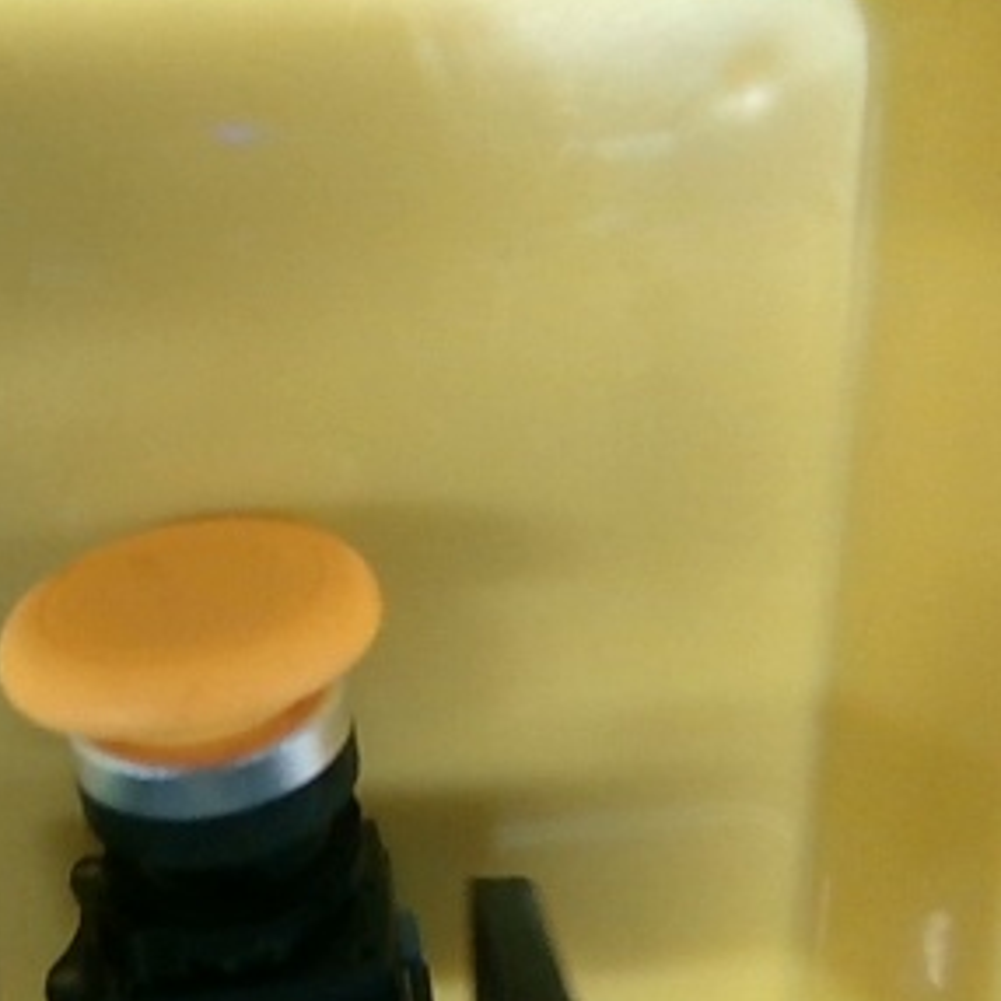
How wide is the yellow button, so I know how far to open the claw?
Approximately 3.7 cm.
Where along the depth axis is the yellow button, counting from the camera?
I'd say 13.4 cm.
